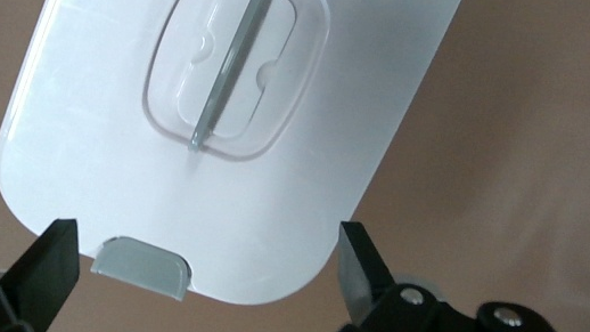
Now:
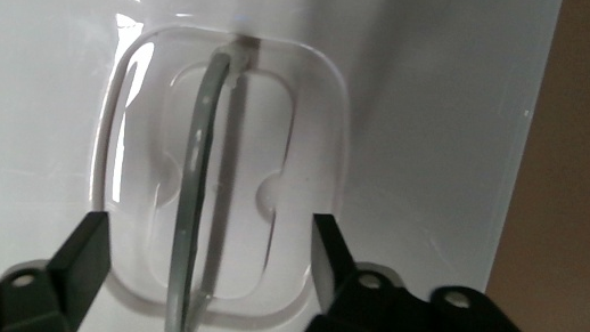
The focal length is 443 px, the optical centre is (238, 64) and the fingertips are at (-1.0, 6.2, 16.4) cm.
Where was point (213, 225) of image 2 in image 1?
[225, 84]
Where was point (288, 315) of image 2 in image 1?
[254, 158]
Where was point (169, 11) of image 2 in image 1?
out of view
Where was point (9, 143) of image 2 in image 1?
out of view
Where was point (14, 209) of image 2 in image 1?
[97, 43]
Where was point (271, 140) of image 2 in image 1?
[276, 39]
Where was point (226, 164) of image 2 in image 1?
[244, 46]
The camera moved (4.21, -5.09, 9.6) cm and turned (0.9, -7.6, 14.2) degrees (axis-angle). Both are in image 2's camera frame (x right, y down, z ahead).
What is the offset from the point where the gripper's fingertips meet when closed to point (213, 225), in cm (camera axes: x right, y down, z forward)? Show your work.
In image 1: (225, 84)
Lens distortion: small
Without the rotation = (225, 84) rotated by (-0.9, 7.6, -14.2) degrees = (290, 86)
Disparity in y = 86 - 225 = -139 px
Pixels from centre = 86 - 64 = 22 px
Depth = (focal length × move down - pixels from centre × move ahead) / disparity = (443 × (-5.09) - 22 × 9.6) / (-139) = (-2254.87 - 211.2) / (-139) = -2466.07 / (-139) = 17.7 cm
Right of the camera = (x - centre x) × depth / focal length = (213 - 238) × 17.7 / 443 = -1.0 cm
Down from the camera = (y - centre y) × depth / focal length = (225 - 64) × 17.7 / 443 = 6.4 cm
From the fingertips = (right, down, depth) - fingertips = (-1.0, 6.4, 17.7) - (-1.0, 6.2, 16.4) = (0.0, 0.2, 1.3) cm
If I closed now, would that point be between the fingertips? maybe
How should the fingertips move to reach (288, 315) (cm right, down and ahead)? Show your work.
In image 1: (254, 158)
Lens distortion: small
Without the rotation = (254, 158) rotated by (-0.9, 7.6, -14.2) degrees = (337, 153)
Disparity in y = 153 - 315 = -162 px
Pixels from centre = 153 - 64 = 89 px
Depth = (focal length × move down - pixels from centre × move ahead) / disparity = (443 × (-5.09) - 89 × 9.6) / (-162) = (-2254.87 - 854.4) / (-162) = -3109.27 / (-162) = 19.2 cm
Right of the camera = (x - centre x) × depth / focal length = (288 - 238) × 19.2 / 443 = 2.2 cm
Down from the camera = (y - centre y) × depth / focal length = (315 - 64) × 19.2 / 443 = 10.9 cm
From the fingertips = (right, down, depth) - fingertips = (2.2, 10.9, 19.2) - (-1.0, 6.2, 16.4) = (3.2, 4.7, 2.8) cm
If I closed now, would that point be between the fingertips? no
